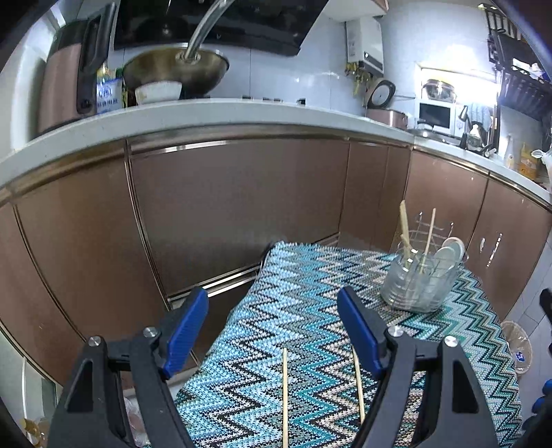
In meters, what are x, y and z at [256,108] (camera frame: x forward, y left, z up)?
(0.359, 0.033, 0.239)

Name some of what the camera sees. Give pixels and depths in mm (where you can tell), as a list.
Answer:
- small bin [518, 345]
- clear utensil holder [423, 281]
- wok [176, 69]: 359 mm
- white counter [207, 114]: 314 mm
- zigzag-patterned cloth [304, 321]: 337 mm

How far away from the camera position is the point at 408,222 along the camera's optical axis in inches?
39.94

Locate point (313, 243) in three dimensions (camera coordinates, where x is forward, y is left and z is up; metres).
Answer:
(0.645, -0.124, -0.034)

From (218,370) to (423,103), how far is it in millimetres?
1852

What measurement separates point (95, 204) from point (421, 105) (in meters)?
1.86

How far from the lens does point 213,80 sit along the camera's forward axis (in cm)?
47.7

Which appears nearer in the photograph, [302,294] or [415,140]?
[302,294]

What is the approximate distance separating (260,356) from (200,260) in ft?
0.80

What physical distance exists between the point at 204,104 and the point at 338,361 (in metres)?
0.47

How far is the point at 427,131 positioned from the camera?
0.84 metres

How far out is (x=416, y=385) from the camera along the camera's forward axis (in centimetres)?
19.5

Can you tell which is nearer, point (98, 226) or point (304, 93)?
point (98, 226)

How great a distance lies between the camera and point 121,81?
1.188 feet

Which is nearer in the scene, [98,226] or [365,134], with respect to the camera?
[98,226]

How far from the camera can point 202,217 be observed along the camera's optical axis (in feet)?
1.31

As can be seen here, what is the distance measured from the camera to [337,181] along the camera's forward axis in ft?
1.97

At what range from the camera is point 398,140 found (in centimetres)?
75.7
